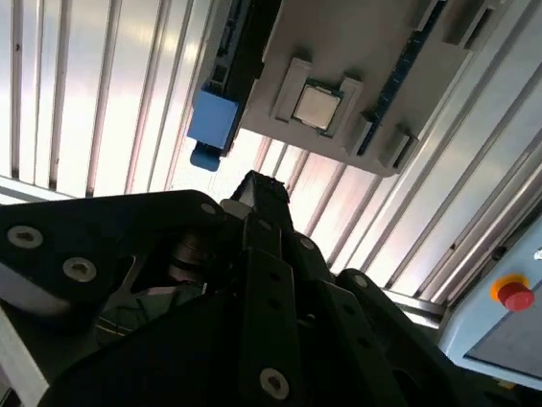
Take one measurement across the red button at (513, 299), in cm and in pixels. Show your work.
Real size ≈ 2.8 cm
Edge pixels: (508, 308), (523, 285)
Size in pixels = √((523 - 508)² + (308 - 285)²) = 27 px
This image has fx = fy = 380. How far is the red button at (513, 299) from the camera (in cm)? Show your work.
Depth = focal length · real size / size in pixels = 380 · 2.8 / 27 = 39.4 cm
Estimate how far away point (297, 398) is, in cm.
6.4
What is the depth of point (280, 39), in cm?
31.3
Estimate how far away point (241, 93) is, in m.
0.194
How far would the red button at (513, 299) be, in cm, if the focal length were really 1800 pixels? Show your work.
Depth = focal length · real size / size in pixels = 1800 · 2.8 / 27 = 186.7 cm
